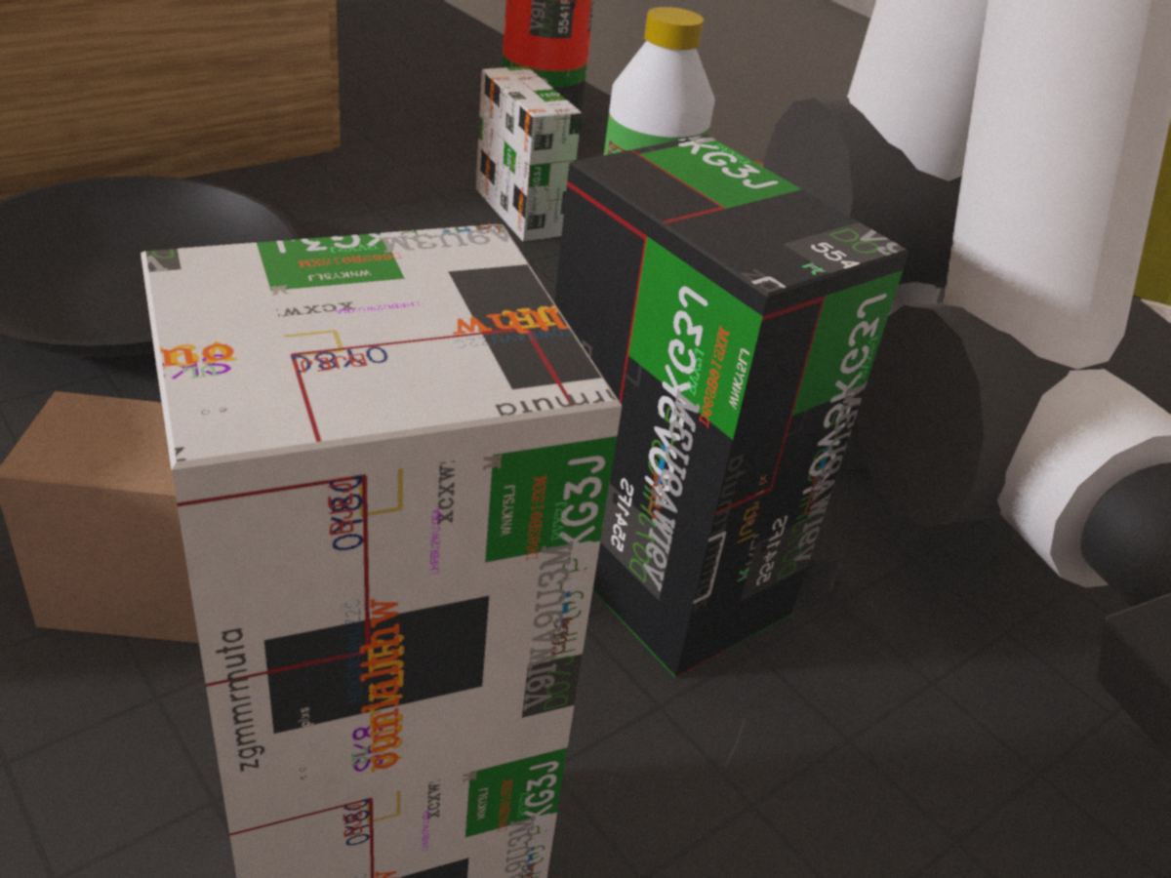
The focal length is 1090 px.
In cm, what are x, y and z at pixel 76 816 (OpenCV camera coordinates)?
(-15.5, 11.5, 33.4)

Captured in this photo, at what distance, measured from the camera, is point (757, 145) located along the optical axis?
3.10 meters

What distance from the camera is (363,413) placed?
0.584 feet

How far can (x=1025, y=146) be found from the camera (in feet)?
1.19

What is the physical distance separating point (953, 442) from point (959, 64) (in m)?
0.14

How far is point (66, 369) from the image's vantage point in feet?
1.67

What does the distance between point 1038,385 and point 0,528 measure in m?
0.39

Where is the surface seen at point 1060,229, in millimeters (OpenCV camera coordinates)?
(159, -70, 366)

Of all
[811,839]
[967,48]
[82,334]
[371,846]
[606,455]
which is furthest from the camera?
[82,334]

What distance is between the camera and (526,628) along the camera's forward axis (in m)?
0.22

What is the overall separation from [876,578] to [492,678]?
0.898ft

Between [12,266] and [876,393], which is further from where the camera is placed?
[12,266]

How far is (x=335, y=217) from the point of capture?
65.6 cm

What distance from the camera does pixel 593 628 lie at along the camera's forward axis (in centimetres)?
41.7

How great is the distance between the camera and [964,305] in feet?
1.30

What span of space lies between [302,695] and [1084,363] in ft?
0.99

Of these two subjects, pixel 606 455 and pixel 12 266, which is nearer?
pixel 606 455

